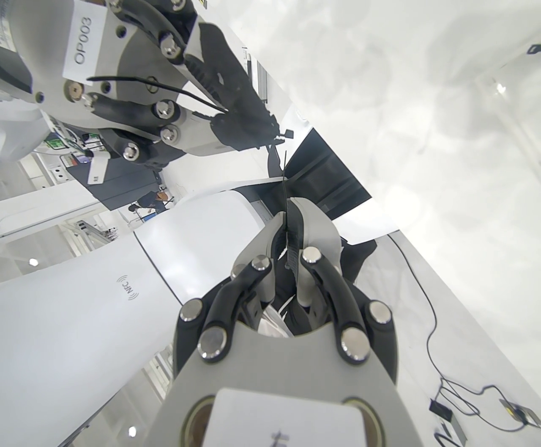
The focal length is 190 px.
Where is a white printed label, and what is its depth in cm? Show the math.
Location: (243, 418)
Edge pixels: (210, 417), (362, 417)
Apparent size = 362 - 210 = 152 px
Physical size ~ 3.6 cm
Distance from the camera = focal length * physical size / apparent size = 190 * 3.6 / 152 = 4.5 cm
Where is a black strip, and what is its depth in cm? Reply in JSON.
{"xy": [134, 232], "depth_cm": 32.7}
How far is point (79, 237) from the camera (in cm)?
519.4
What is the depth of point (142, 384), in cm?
406.1
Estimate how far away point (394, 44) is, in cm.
16.9
